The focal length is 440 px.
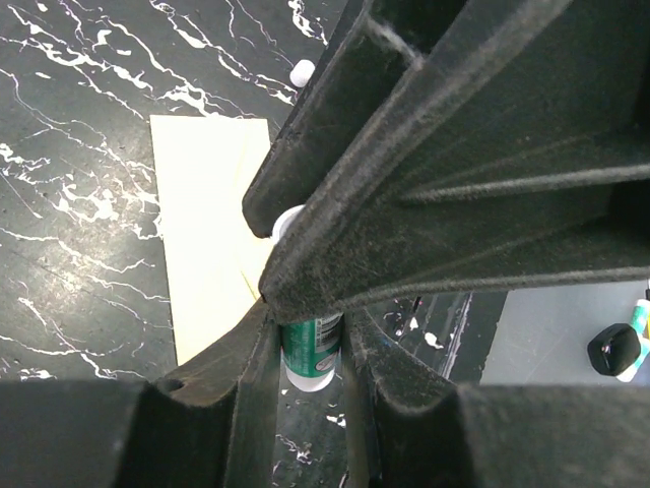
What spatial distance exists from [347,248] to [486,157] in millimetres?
28

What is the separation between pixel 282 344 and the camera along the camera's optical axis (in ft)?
0.443

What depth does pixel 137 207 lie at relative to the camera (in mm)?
371

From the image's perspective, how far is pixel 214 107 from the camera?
0.415m

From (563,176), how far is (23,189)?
1.245ft

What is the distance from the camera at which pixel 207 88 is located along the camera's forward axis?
0.415m

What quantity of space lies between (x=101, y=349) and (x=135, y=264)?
0.236ft

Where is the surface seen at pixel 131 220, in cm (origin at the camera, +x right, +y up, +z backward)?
(-16.3, 2.0, -36.7)

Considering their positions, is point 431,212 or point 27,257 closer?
point 431,212

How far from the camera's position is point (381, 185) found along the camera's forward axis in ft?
0.235

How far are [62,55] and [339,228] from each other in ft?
1.288

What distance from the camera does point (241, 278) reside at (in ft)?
1.316

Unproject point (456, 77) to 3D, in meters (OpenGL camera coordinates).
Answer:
(0.019, 0.023, -0.062)

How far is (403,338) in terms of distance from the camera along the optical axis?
481 mm

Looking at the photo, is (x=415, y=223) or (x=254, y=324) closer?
(x=415, y=223)

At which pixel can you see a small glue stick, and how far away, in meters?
(312, 358), 0.131 meters

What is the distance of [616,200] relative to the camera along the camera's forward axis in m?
0.087

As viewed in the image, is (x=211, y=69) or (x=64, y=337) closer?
(x=64, y=337)
